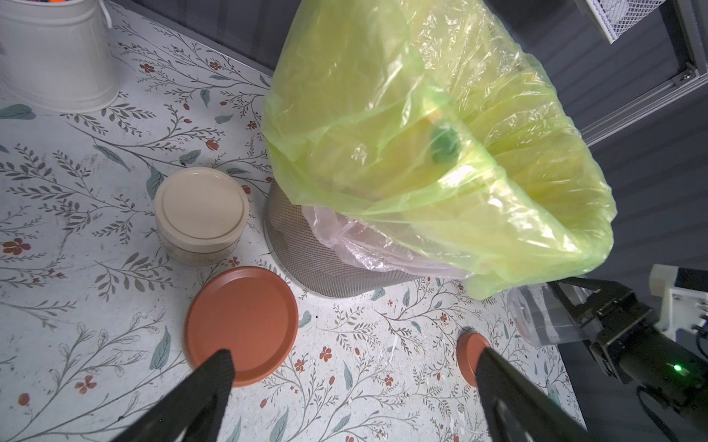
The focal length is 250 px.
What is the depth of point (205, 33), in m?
0.430
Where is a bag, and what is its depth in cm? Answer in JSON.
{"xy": [421, 134], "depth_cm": 10.6}
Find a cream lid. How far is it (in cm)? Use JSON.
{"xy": [200, 198], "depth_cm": 23.8}
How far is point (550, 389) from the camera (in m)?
0.553
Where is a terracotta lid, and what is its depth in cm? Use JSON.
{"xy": [242, 316], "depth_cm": 18.7}
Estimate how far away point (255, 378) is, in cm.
17.7
